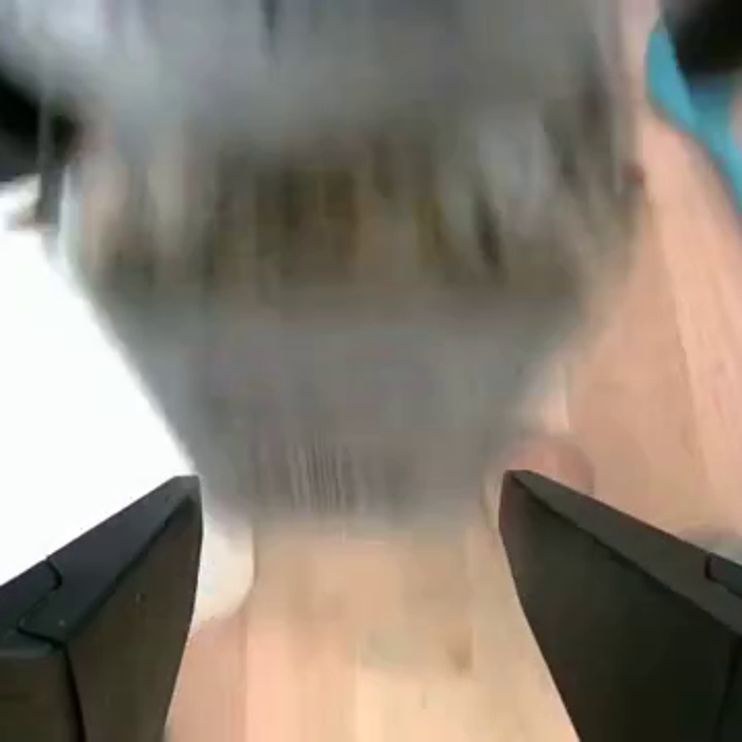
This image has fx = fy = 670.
Lining up the fingers on the teal spoon means moving them 177 millimeters to the right and 67 millimeters up.
From the lens, the teal spoon is about 301 millimeters away.
